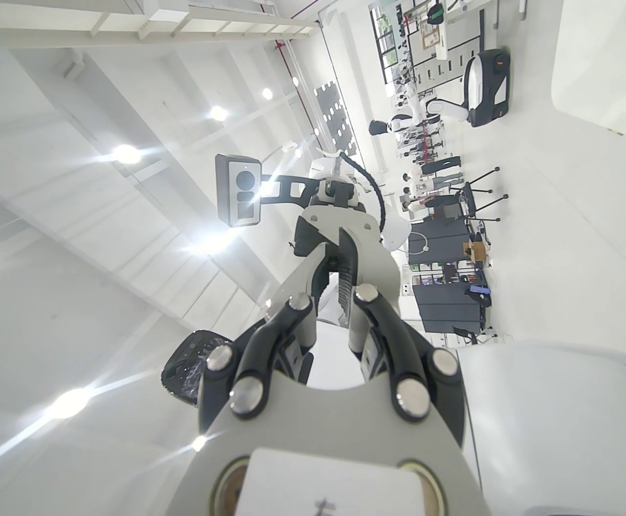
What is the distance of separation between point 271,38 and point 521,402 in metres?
8.424

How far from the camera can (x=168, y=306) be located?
12.783ft

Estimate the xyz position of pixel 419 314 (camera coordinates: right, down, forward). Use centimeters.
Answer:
(215.1, 179.0, 530.8)

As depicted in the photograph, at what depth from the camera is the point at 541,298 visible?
2290mm

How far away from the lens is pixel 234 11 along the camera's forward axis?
4.757 meters

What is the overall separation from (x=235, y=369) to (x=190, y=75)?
6.387m

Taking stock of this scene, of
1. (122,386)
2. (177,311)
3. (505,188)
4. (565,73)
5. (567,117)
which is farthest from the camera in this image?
(177,311)

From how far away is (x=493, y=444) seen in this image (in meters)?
0.267

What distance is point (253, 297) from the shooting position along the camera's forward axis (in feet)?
17.548

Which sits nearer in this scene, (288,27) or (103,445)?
(103,445)

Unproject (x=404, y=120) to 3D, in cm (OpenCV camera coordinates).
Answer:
(89.0, -147.4, 265.5)

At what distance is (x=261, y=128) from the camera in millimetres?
5903

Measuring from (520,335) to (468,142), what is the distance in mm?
3291

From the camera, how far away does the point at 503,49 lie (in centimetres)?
212.5

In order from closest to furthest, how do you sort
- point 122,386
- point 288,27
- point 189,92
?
point 122,386 < point 189,92 < point 288,27

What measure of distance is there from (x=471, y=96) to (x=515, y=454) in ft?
10.133

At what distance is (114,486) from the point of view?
2977 millimetres

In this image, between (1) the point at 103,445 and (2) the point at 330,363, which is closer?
(2) the point at 330,363

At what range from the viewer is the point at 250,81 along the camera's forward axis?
5690 mm

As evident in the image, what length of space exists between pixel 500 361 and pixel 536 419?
70 millimetres

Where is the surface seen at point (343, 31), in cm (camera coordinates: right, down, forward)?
(29.9, -562.8, 584.2)

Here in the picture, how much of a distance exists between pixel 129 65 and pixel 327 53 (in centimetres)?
492.1

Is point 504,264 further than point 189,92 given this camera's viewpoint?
No
